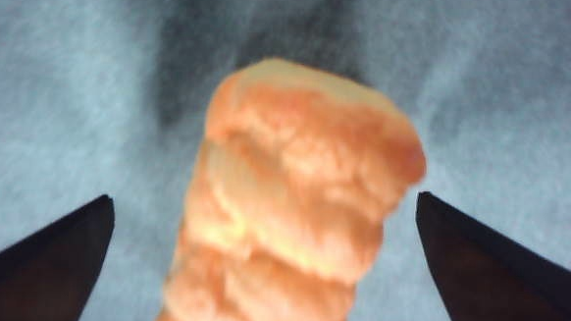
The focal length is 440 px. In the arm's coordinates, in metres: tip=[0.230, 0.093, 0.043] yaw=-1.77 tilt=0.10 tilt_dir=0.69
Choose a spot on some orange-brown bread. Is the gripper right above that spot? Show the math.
Orange-brown bread: pixel (296, 192)
Going straight down, the gripper lands at: (268, 208)
Error right in the picture ≈ 0.008 m
Error up in the picture ≈ 0.013 m
Picture right, in the arm's axes = (cos(yaw), sin(yaw)) = (cos(-1.77), sin(-1.77)) = (-0.198, -0.980)
Picture up, in the arm's axes = (-sin(yaw), cos(yaw)) = (0.980, -0.198)
Move = error right × picture right + error up × picture up = 0.008 × (-0.198, -0.980) + 0.013 × (0.980, -0.198) = (0.011, -0.010) m
Goal = tip + move = (0.230, 0.093) + (0.011, -0.010) = (0.241, 0.083) m
Length of the move = √(0.011² + (-0.010)²) = 0.015 m
Lined up (within 0.02 m)? 0.015 < 0.02, so yes
